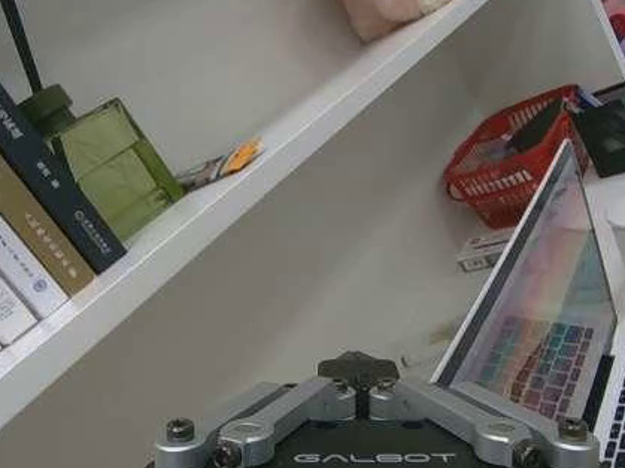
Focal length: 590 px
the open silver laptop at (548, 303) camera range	42.4 centimeters
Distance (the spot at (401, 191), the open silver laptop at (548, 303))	45.0 centimeters
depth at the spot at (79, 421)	50.1 centimeters
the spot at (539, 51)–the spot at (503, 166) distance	26.1 centimeters
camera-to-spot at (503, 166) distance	81.0 centimeters
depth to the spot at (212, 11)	68.3 centimeters
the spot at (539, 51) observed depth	94.0 centimeters
